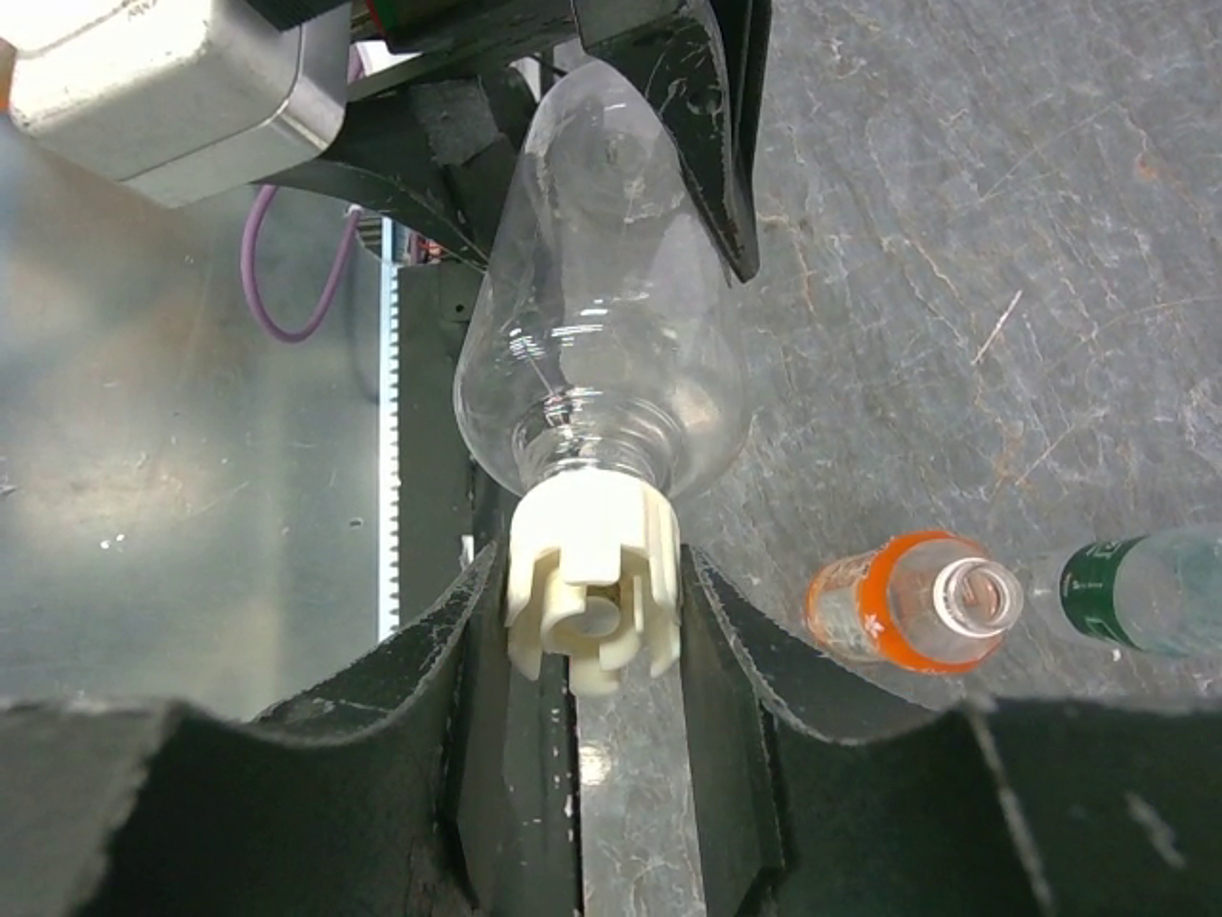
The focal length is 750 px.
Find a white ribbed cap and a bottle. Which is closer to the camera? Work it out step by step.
White ribbed cap: at (592, 593), depth ≈ 12.4 cm
Bottle: at (600, 400), depth ≈ 15.4 cm
Compare the depths: 12.4 < 15.4
Answer: white ribbed cap
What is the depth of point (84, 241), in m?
0.595
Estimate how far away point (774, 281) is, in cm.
54.7
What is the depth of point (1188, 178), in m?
0.541
